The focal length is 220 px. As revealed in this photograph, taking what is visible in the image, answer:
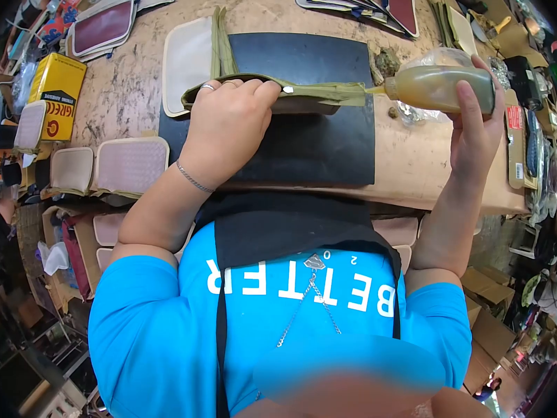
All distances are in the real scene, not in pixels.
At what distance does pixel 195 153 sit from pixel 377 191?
342 mm

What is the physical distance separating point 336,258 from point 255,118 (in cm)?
17.6

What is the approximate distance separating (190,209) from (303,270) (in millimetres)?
152

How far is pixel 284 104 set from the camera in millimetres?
304

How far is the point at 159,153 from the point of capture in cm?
34.0

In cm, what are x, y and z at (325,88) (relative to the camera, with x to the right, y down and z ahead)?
(5.7, -14.5, 22.7)

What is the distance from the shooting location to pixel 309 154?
0.36 m

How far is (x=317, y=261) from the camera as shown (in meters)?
0.23

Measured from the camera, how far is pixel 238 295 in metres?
0.20

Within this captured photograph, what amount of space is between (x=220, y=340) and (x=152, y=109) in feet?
1.42

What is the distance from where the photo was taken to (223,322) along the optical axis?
0.17 metres

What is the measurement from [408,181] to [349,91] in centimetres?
26.7

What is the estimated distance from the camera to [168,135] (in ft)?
1.11

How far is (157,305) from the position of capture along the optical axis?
16.5 cm

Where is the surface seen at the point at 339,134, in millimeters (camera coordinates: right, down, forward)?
(109, -131, 352)

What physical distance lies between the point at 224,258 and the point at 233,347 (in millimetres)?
92

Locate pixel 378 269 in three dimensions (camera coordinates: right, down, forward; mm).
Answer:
(120, 73, 231)

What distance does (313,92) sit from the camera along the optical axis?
0.23 metres
